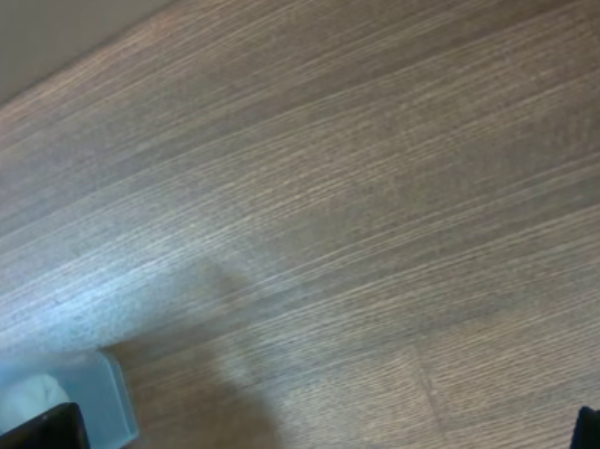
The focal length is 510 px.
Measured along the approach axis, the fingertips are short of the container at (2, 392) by 5 in.
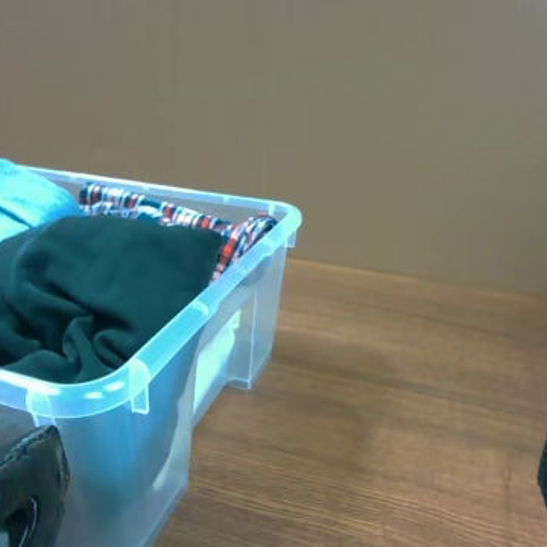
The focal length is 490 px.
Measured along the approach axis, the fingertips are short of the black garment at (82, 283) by 7 in.
